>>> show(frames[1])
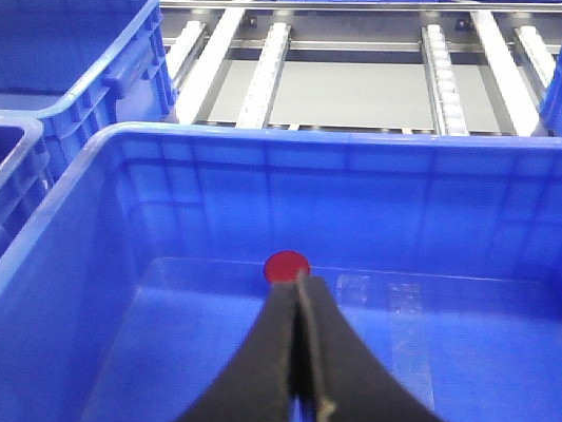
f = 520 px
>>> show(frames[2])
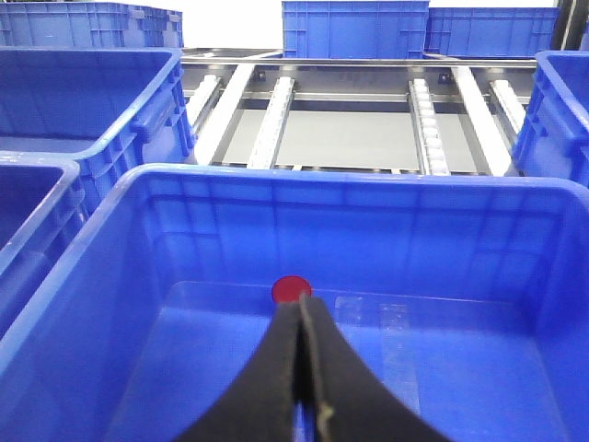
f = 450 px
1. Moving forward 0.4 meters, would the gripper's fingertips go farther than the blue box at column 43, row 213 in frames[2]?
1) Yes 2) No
1
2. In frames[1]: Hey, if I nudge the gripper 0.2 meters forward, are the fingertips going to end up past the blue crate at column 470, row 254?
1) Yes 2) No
2
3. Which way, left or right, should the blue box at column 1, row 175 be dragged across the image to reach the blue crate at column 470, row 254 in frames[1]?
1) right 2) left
1
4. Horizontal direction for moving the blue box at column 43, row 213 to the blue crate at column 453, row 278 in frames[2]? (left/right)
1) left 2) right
2
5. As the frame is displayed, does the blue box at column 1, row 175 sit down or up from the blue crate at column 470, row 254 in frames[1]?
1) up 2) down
1
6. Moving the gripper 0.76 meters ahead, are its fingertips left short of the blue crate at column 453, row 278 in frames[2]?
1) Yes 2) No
2
